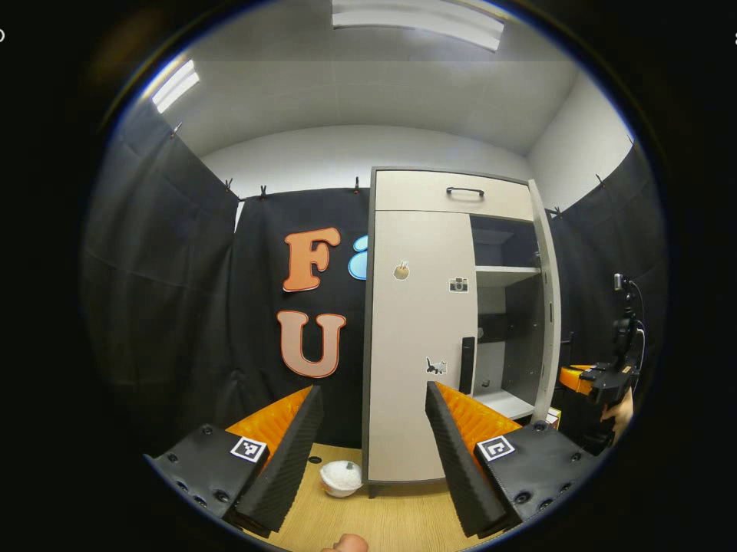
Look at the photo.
point (246, 145) depth estimate:
2173 mm
point (467, 346) depth estimate:
451 mm
point (312, 139) depth estimate:
2103 mm
point (258, 220) depth estimate:
1259 mm
point (414, 224) depth estimate:
567 mm
